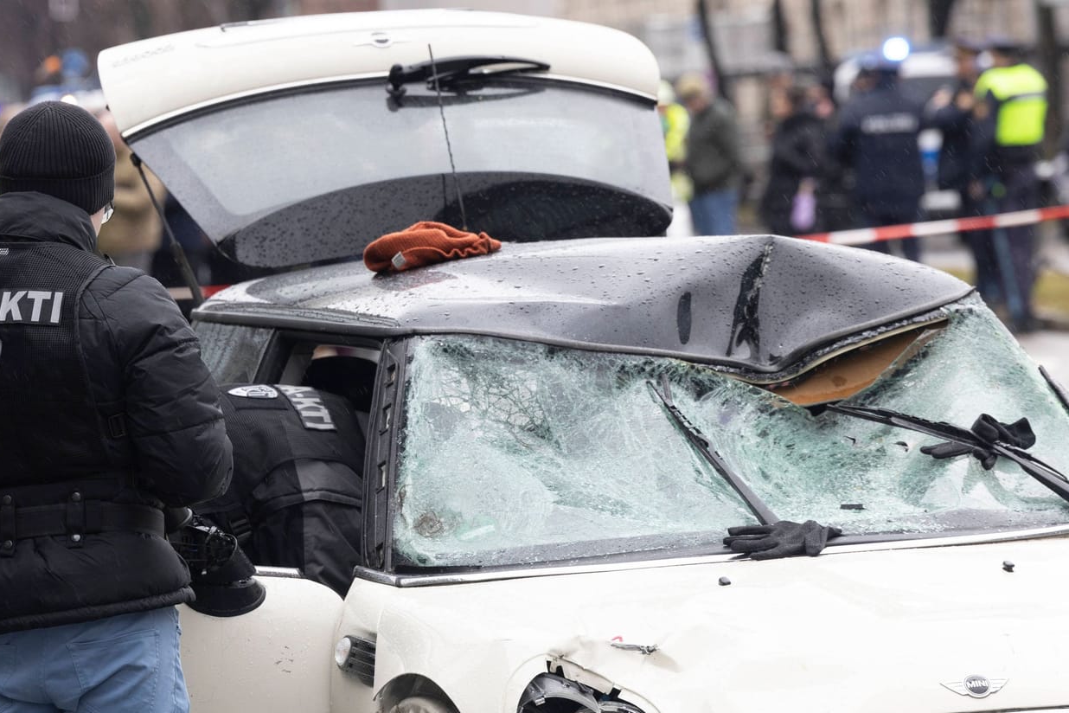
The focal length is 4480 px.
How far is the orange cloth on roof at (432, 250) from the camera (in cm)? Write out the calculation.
Endpoints: (364, 264), (497, 239)
True size ~ 33.1 cm
Apparent size = sqrt((497 - 364)**2 + (264 - 239)**2) = 135 px
Distance = focal length * true size / apparent size = 4480 * 33.1 / 135 = 1098.4 cm
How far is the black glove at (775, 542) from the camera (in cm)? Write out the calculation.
Endpoints: (723, 542), (842, 534)
True size ~ 23.3 cm
Apparent size = sqrt((842 - 723)**2 + (542 - 534)**2) = 119 px
Distance = focal length * true size / apparent size = 4480 * 23.3 / 119 = 877.2 cm
